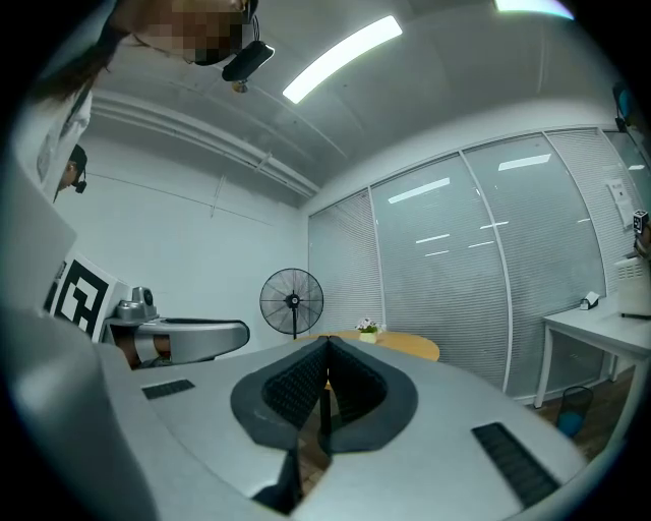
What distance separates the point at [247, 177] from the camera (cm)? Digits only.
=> 203.2
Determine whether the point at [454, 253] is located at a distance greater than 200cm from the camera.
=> No.
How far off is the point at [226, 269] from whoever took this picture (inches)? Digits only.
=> 63.1
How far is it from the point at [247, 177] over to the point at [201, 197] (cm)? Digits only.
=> 79.1
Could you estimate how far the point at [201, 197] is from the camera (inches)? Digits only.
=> 59.5
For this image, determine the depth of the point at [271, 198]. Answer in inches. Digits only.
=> 89.2
